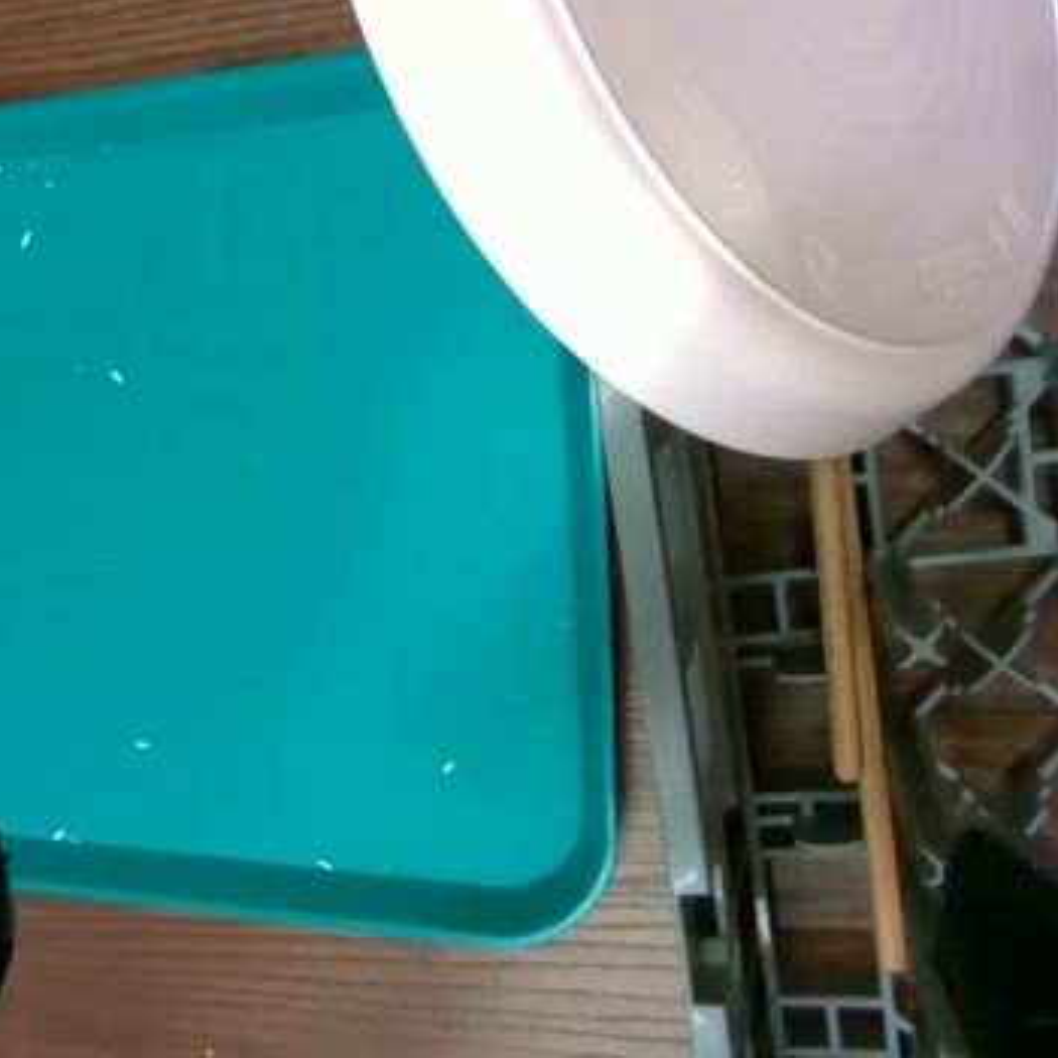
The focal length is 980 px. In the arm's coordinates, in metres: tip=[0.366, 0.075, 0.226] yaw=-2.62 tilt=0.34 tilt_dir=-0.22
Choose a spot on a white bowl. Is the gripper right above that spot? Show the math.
White bowl: at (726, 179)
Where the gripper would land: (626, 553)
Error right in the picture ≈ 0.019 m
Error up in the picture ≈ 0.072 m
Picture right, in the arm's axes = (cos(yaw), sin(yaw)) = (cos(-2.62), sin(-2.62)) = (-0.867, -0.498)
Picture up, in the arm's axes = (-sin(yaw), cos(yaw)) = (0.498, -0.867)
Move = error right × picture right + error up × picture up = 0.019 × (-0.867, -0.498) + 0.072 × (0.498, -0.867) = (0.019, -0.072) m
Goal = tip + move = (0.366, 0.075) + (0.019, -0.072) = (0.385, 0.003) m
Length of the move = √(0.019² + (-0.072)²) = 0.074 m
Lined up (within 0.02 m)? 0.074 ≥ 0.02, so no
